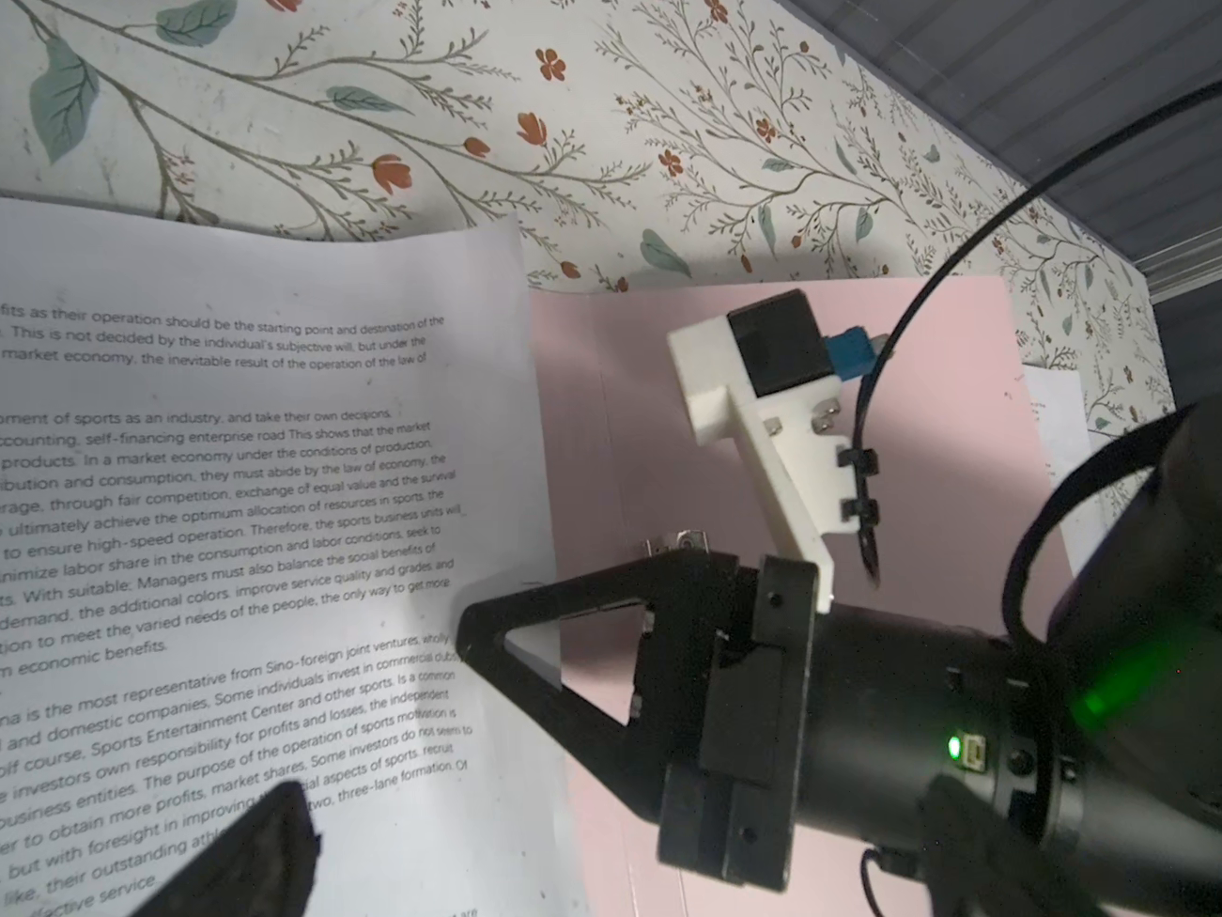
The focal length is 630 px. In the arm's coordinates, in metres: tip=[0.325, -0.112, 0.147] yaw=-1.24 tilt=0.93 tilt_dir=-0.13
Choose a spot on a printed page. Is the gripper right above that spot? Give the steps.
Printed page: pixel (128, 478)
Spot straight below the gripper: (396, 753)
Offset right in the image ~ -0.083 m
Offset up in the image ~ 0.072 m
Image right, in the arm's axes = (cos(yaw), sin(yaw)) = (cos(-1.24), sin(-1.24)) = (0.325, -0.946)
Image up, in the arm's axes = (-sin(yaw), cos(yaw)) = (0.946, 0.325)
Move = offset right * image right + offset up * image up = -0.083 * (0.325, -0.946) + 0.072 * (0.946, 0.325) = (0.041, 0.102) m
Goal = tip + move = (0.325, -0.112) + (0.041, 0.102) = (0.366, -0.010) m
Distance to move = sqrt(0.041**2 + 0.102**2) = 0.110 m
Lined up (within 0.02 m)? 0.110 >= 0.02, so no
